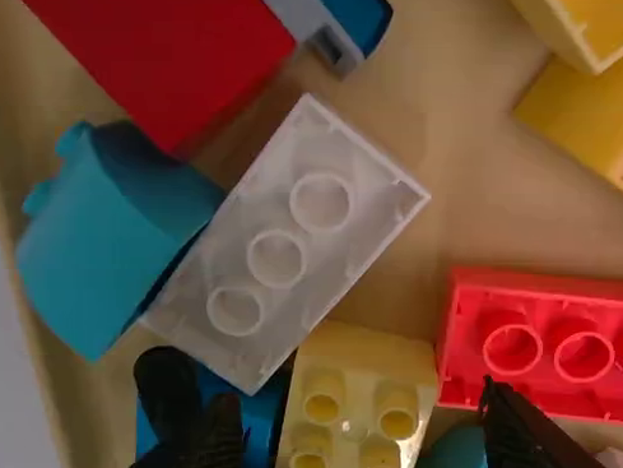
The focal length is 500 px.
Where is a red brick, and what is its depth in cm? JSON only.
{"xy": [581, 348], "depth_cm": 11.6}
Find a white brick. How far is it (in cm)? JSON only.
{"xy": [287, 241], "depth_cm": 10.7}
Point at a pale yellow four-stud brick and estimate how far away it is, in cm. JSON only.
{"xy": [358, 415], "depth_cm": 11.4}
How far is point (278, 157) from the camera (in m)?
0.10
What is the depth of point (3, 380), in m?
0.14
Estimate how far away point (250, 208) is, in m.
0.10
